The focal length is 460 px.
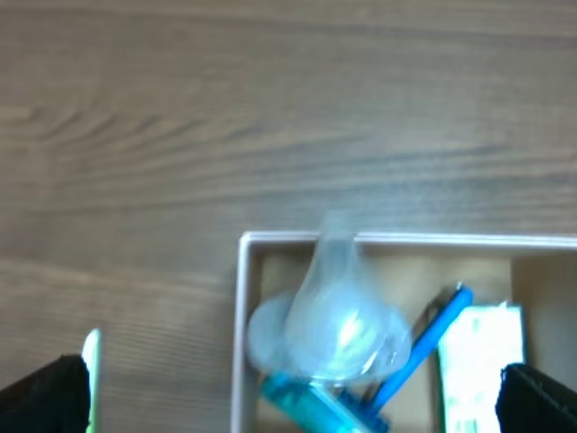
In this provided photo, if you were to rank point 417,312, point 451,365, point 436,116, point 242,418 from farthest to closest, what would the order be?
point 436,116 → point 417,312 → point 451,365 → point 242,418

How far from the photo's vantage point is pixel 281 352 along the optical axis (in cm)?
22.0

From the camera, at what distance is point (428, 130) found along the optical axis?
34.8cm

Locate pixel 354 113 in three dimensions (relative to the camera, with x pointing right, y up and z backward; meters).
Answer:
(0.051, 0.080, -0.352)

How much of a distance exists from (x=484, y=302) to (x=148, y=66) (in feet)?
1.03

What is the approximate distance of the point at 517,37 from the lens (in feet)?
1.18

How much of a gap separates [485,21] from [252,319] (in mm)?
304

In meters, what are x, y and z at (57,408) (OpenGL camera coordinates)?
(-0.042, -0.035, -0.084)

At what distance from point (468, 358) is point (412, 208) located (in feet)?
0.36

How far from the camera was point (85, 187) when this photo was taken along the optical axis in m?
0.35

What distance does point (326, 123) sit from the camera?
13.85 inches

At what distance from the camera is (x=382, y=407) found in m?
0.30

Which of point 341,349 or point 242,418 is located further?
point 242,418

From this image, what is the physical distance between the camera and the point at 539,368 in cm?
28.2

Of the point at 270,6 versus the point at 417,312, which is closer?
the point at 417,312

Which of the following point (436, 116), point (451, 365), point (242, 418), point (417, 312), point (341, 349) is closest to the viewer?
point (341, 349)

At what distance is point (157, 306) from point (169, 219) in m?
0.06

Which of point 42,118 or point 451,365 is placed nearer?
point 451,365

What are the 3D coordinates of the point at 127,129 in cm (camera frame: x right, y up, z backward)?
(-12.5, 6.8, -35.7)

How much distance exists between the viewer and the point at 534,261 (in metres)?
0.30

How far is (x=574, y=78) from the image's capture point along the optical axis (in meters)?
0.35

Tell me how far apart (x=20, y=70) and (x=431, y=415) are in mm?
410

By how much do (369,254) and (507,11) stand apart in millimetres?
230
